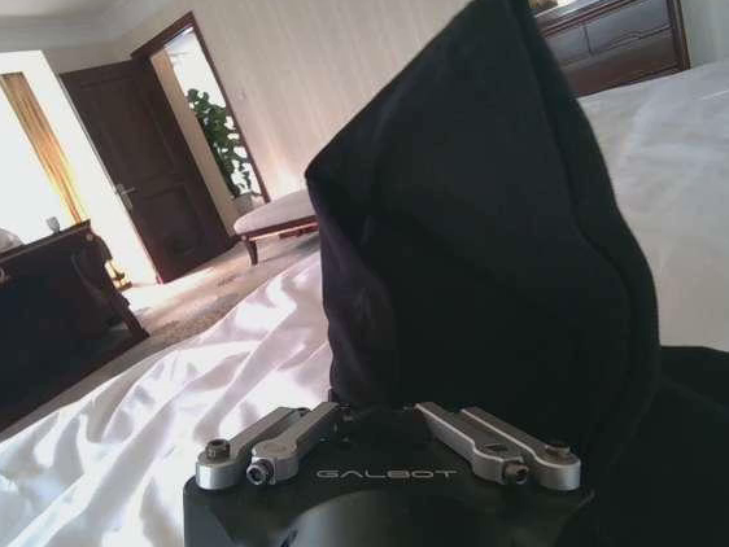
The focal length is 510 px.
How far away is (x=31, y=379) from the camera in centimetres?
281.1

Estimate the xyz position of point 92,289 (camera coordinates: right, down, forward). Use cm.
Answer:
(-178.0, 10.7, 323.7)

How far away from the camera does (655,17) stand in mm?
2466

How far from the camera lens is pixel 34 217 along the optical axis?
461.5 centimetres

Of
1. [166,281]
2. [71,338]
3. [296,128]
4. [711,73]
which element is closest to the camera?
[711,73]

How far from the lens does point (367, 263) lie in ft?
0.701

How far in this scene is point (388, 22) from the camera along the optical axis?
3516 millimetres

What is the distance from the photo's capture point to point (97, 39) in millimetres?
4519

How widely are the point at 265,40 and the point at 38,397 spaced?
3.040 meters

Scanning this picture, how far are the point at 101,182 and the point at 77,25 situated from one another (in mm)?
1395

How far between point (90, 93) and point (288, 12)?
195.2 cm

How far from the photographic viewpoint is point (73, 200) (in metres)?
4.634

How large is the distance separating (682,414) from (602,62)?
2870 millimetres

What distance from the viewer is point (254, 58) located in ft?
13.584

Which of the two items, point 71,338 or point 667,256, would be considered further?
point 71,338

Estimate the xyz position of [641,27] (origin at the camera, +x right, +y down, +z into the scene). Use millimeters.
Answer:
(1340, -1192, 2509)

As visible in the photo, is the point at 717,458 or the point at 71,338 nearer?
the point at 717,458
